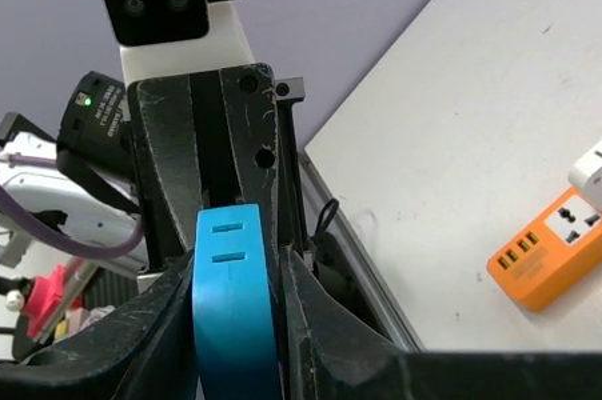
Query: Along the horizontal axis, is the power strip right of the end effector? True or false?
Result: true
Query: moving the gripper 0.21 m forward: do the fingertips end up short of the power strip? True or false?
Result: false
